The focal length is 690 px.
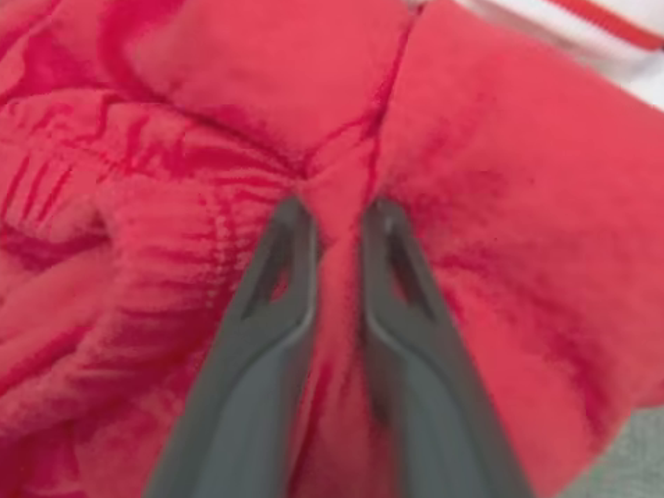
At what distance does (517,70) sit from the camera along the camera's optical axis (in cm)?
11.1

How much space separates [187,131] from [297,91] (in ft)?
0.070

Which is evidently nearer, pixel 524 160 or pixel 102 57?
pixel 524 160

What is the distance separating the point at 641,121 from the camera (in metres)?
0.108

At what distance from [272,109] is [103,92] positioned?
38 mm

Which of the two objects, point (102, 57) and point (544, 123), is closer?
point (544, 123)

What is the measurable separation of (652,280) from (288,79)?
0.064m

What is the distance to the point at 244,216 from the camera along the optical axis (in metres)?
0.111

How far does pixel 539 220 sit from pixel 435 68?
0.101ft

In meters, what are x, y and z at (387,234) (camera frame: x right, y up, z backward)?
(0.008, 0.002, -0.099)

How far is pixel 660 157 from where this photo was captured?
0.339 ft

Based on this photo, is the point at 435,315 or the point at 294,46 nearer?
the point at 435,315

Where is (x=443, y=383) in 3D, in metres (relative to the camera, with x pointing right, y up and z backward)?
(0.012, -0.014, -0.076)

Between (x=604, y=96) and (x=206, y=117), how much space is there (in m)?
0.067

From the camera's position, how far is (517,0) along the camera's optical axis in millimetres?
129

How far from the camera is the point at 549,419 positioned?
0.101 m

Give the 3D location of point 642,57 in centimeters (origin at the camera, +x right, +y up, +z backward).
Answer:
(6.3, 3.9, -13.4)

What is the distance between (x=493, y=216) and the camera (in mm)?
104

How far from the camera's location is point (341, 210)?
0.350ft

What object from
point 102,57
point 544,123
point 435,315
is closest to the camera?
point 435,315

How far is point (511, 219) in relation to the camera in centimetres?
10.4

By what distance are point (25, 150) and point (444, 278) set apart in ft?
0.271

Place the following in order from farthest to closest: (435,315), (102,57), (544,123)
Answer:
(102,57), (544,123), (435,315)
